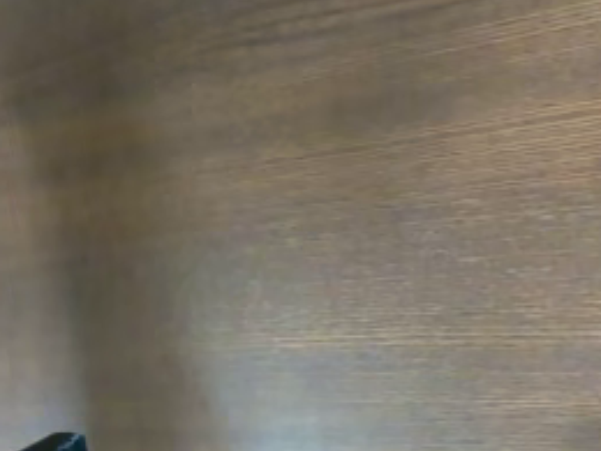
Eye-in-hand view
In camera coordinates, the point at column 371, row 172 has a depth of 40.2 centimeters.
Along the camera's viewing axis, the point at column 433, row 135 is 38.2 centimeters out.
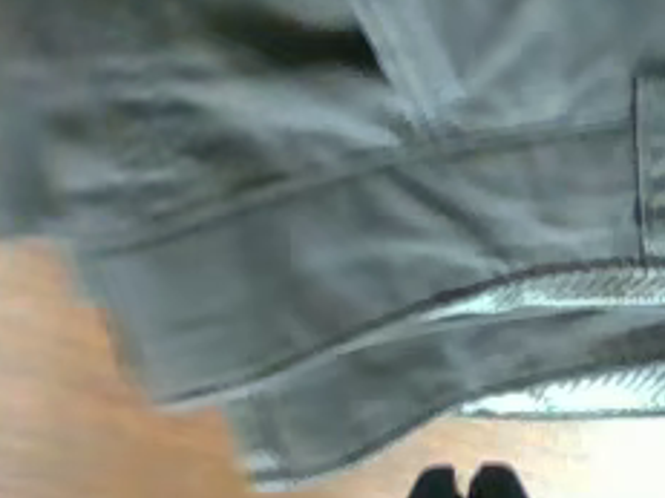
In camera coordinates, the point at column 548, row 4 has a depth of 19.8 centimeters.
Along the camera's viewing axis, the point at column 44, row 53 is 21.4 centimeters out.
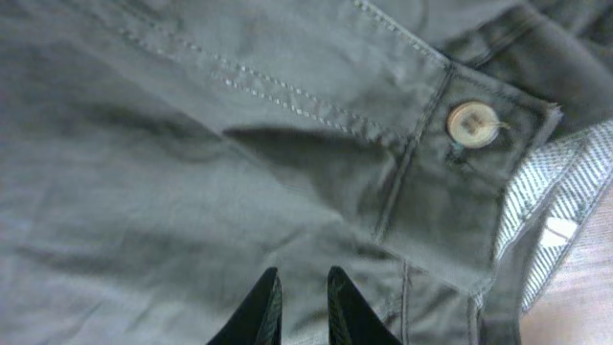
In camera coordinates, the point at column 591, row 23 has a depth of 16.7 centimeters.
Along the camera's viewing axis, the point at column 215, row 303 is 19.2 centimeters out.
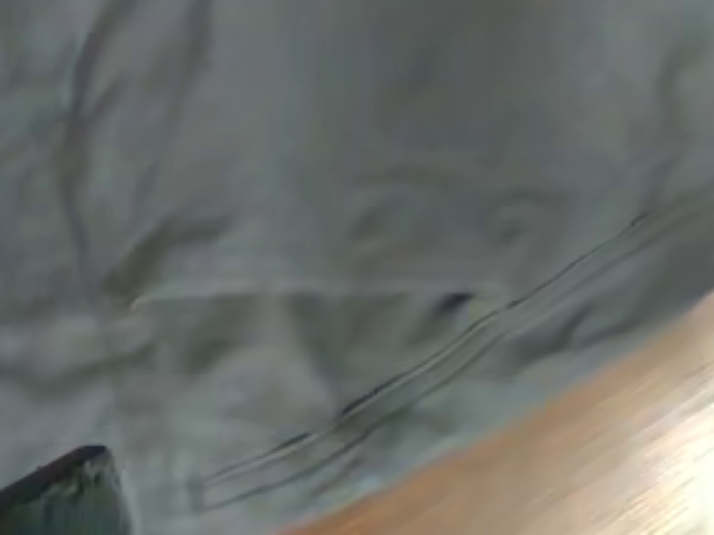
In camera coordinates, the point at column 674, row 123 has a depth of 36.1 centimeters.
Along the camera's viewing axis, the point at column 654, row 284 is 34.0 centimeters out.
